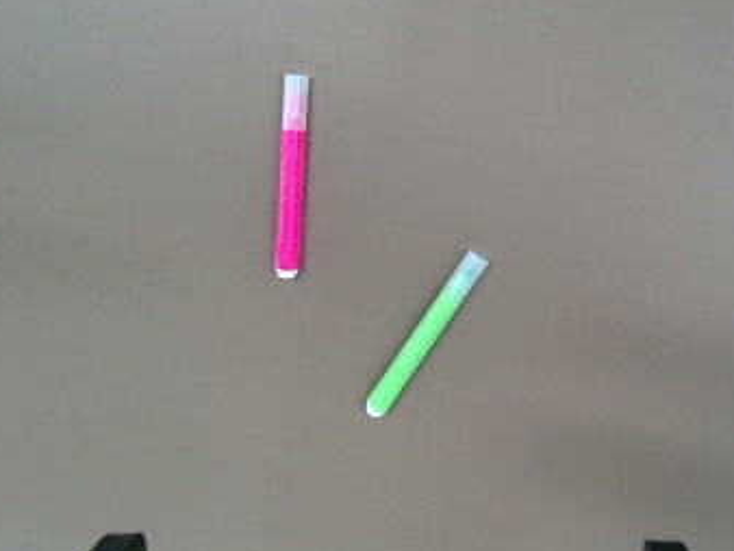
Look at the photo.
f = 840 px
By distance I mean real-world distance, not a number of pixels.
the spot at pixel (24, 361) → the spot at pixel (183, 16) length: 10.3 inches
the spot at pixel (183, 16) z distance from camera: 21.5 inches
lens-to-spot at pixel (224, 100) distance: 21.8 inches
